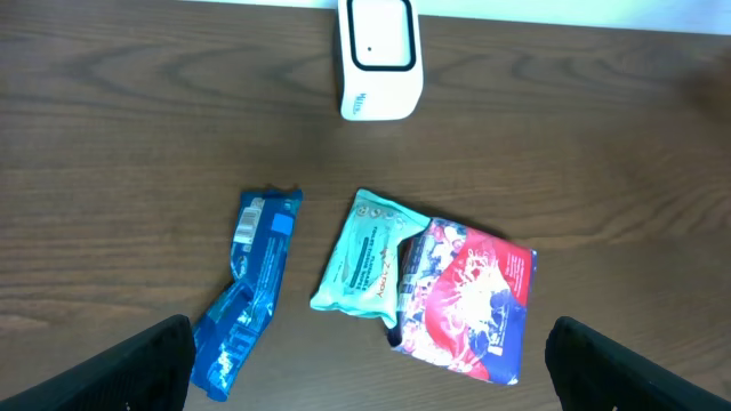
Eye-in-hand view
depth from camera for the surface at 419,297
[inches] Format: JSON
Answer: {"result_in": 13}
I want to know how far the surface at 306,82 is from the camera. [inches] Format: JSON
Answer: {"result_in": 17}
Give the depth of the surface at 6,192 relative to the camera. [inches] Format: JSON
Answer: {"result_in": 13}
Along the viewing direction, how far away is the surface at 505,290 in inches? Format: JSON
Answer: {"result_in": 14}
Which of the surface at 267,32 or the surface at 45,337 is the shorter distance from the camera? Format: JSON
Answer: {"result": "surface at 45,337"}
